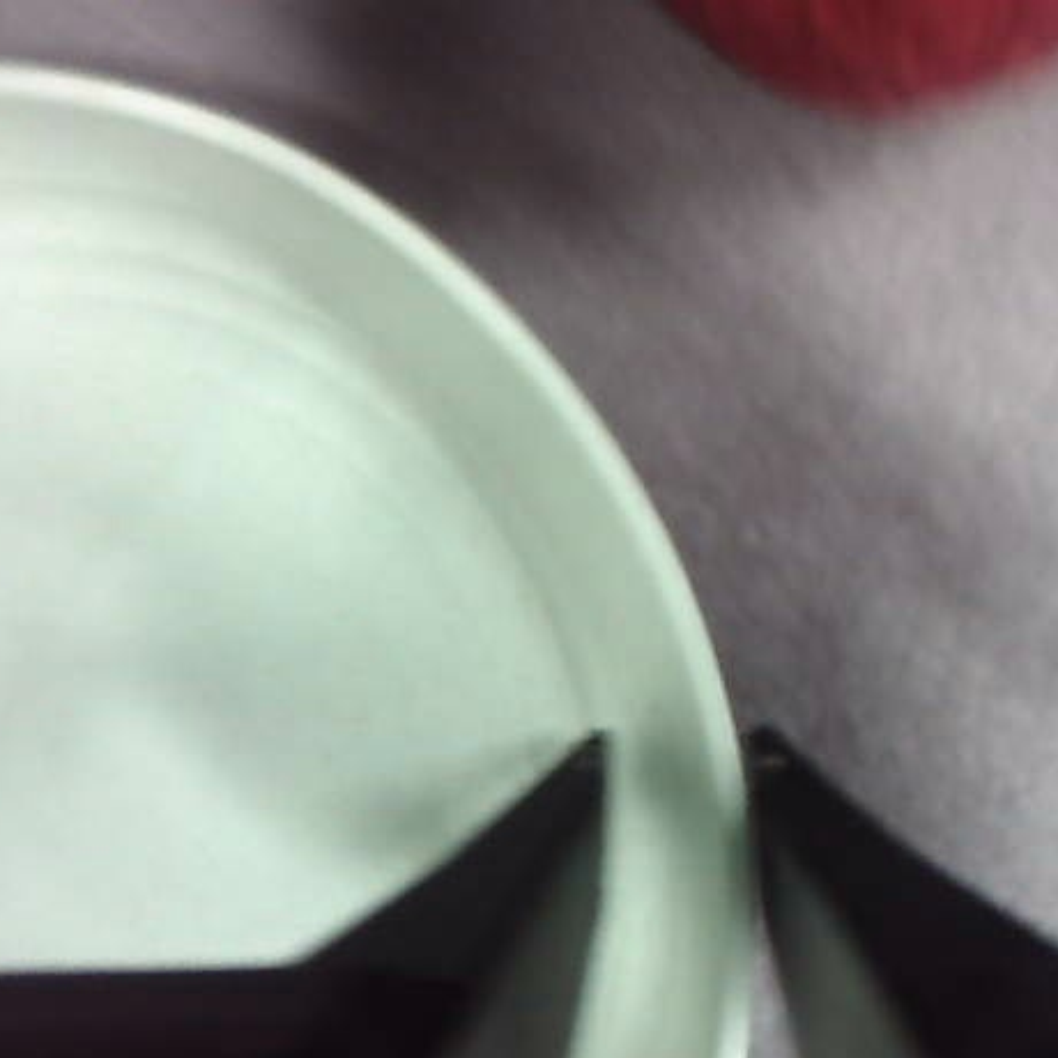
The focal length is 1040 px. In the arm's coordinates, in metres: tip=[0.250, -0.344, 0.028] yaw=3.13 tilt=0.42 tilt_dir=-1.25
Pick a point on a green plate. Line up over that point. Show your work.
Green plate: pixel (302, 562)
Going straight down, the gripper lands at: (678, 764)
Gap right in the image ~ -0.050 m
Gap up in the image ~ 0.026 m
Image right, in the arm's axes = (cos(yaw), sin(yaw)) = (cos(3.13), sin(3.13)) = (-1.000, 0.012)
Image up, in the arm's axes = (-sin(yaw), cos(yaw)) = (-0.012, -1.000)
Move = gap right * image right + gap up * image up = -0.050 * (-1.000, 0.012) + 0.026 * (-0.012, -1.000) = (0.050, -0.027) m
Goal = tip + move = (0.250, -0.344) + (0.050, -0.027) = (0.300, -0.371) m
Length of the move = sqrt(0.050**2 + (-0.027)**2) = 0.057 m
Lined up before the move (within 0.02 m)? 0.057 >= 0.02, so no
